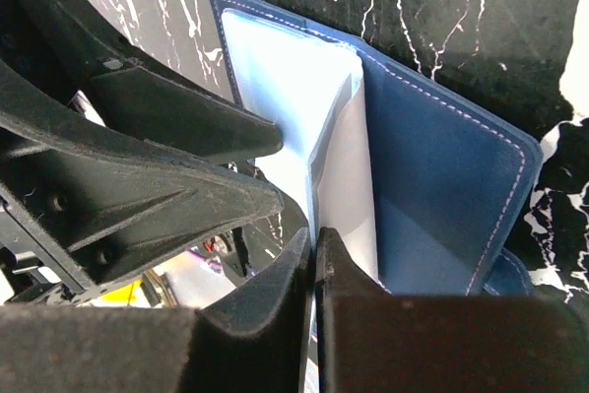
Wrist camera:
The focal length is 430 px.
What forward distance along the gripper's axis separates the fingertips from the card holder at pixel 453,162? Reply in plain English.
The fingertips would draw even with the card holder at pixel 453,162 after a forward move of 1.4 cm.
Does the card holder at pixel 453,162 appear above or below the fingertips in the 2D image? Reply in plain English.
In the 2D image, the card holder at pixel 453,162 is above the fingertips.
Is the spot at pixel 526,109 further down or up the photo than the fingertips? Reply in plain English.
In the photo, the spot at pixel 526,109 appears further up.
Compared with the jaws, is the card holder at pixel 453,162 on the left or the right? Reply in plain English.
From the hand's current position, the card holder at pixel 453,162 is to the right.
